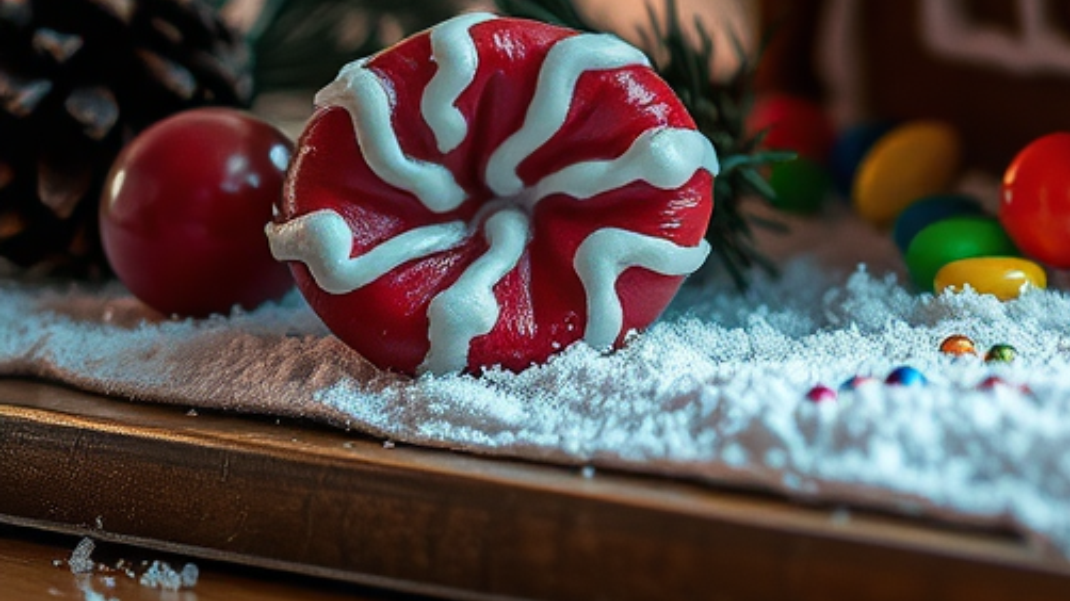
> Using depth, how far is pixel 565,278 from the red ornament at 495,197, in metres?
Approx. 0.012 m.
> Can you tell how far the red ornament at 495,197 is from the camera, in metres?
Approx. 0.739 m.
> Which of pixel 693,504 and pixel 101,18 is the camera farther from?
Pixel 101,18.
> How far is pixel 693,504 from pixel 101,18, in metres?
Approx. 0.151 m.
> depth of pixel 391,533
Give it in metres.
Approx. 0.708 m.
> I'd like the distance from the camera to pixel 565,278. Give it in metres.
Approx. 0.742 m.
